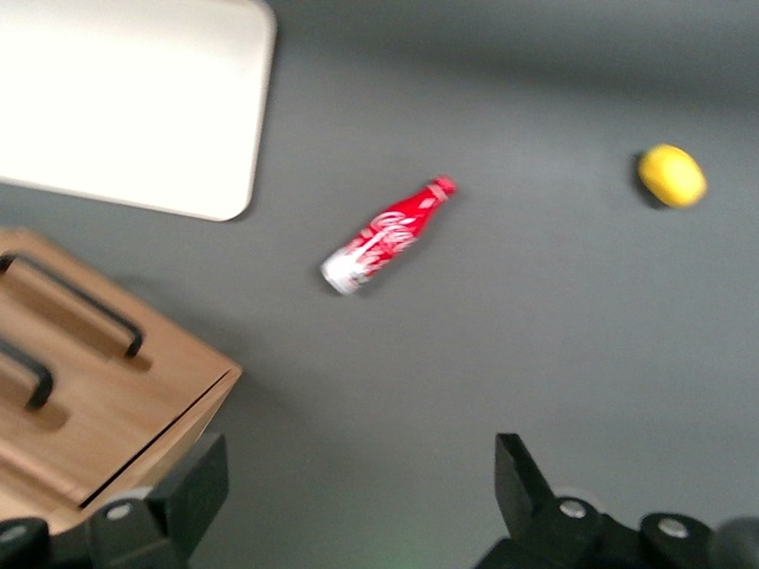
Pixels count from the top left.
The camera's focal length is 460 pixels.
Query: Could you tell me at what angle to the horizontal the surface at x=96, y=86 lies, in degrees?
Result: 1
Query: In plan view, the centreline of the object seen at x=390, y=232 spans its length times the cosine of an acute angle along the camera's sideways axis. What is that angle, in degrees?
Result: 41
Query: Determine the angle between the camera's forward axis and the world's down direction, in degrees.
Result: 9
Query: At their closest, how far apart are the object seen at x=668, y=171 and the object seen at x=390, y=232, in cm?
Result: 23.6
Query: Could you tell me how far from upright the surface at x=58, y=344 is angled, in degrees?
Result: 4
